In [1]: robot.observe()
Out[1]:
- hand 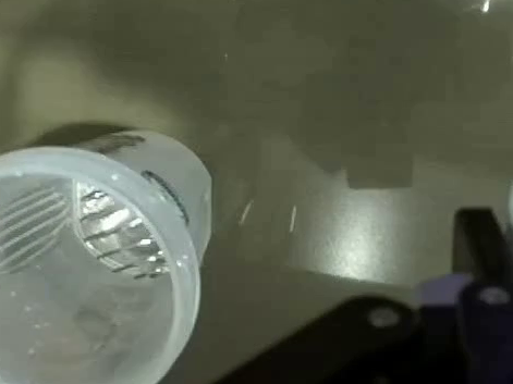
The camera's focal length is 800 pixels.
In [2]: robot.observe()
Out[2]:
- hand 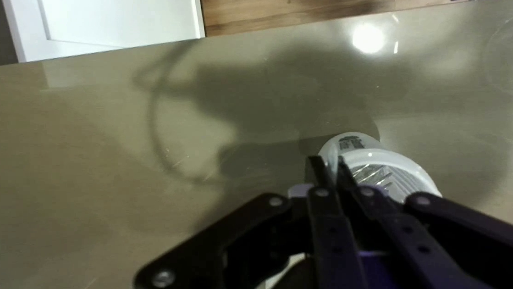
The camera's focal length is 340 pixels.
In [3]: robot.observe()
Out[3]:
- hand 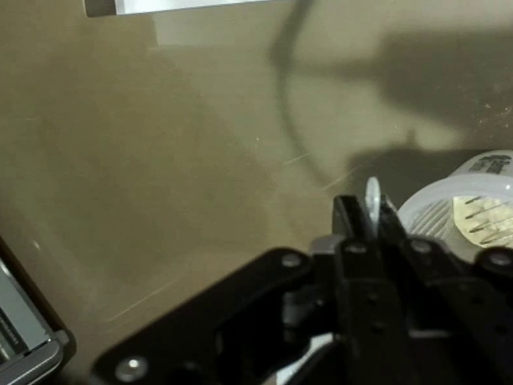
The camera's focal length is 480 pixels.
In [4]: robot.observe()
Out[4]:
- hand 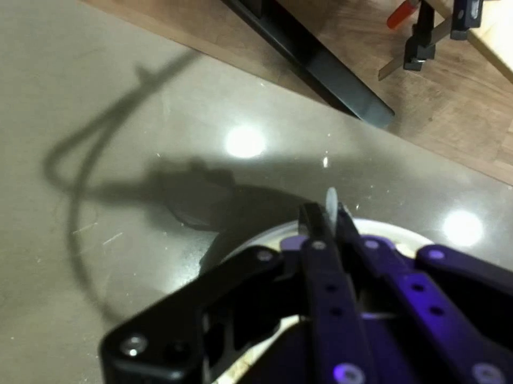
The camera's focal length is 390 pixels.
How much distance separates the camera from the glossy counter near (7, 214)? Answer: About 24 cm.
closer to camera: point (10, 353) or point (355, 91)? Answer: Point (10, 353) is in front.
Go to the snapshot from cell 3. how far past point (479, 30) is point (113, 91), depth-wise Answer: I'd say 18 cm.
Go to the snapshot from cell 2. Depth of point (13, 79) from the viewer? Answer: Roughly 38 cm from the viewpoint.
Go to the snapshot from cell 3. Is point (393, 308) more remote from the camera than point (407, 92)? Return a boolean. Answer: false
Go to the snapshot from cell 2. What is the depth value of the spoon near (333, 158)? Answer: Roughly 16 cm from the viewpoint.
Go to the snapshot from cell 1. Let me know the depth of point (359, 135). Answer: Depth: 38 cm.
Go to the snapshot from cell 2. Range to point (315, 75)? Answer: 32 cm or so.
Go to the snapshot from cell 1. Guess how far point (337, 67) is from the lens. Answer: Close to 37 cm.
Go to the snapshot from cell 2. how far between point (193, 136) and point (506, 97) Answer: Approximately 30 cm.
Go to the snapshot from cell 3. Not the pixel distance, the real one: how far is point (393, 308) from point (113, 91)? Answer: I'd say 44 cm.
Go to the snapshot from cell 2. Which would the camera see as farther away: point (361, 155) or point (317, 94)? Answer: It's point (317, 94).
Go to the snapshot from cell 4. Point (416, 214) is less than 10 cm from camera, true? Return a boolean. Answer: false
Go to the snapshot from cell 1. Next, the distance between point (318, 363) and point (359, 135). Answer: About 28 cm, straight-line.
